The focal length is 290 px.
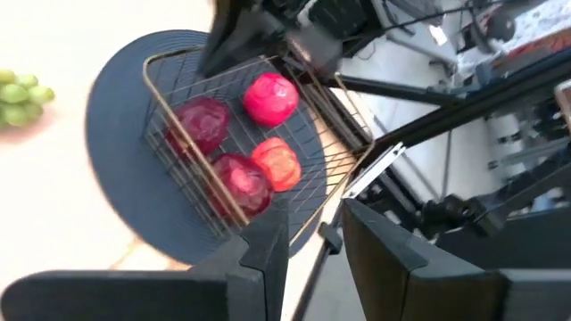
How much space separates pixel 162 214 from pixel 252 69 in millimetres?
298

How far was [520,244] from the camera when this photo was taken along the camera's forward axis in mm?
1829

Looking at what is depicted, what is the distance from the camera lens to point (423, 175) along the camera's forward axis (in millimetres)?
2658

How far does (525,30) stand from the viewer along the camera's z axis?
4.17 m

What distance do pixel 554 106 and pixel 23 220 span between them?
5921mm

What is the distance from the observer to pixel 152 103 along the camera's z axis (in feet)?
1.22

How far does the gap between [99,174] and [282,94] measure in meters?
0.26

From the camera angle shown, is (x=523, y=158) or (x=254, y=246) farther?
(x=523, y=158)

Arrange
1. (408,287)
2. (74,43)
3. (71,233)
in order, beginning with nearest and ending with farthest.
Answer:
1. (408,287)
2. (71,233)
3. (74,43)

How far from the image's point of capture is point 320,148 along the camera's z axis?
554mm

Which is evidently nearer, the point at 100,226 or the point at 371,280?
the point at 371,280

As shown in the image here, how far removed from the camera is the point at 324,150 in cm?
55.9

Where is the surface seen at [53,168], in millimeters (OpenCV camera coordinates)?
(-234, 5, 285)

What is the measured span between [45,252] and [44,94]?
0.14 meters

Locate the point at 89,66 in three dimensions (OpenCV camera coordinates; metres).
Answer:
(-0.236, -0.115, 0.341)

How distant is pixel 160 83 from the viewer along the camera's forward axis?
38.8 cm

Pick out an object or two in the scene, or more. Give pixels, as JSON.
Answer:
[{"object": "basket", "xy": [178, 134]}]

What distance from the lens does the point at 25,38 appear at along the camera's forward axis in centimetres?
30.9
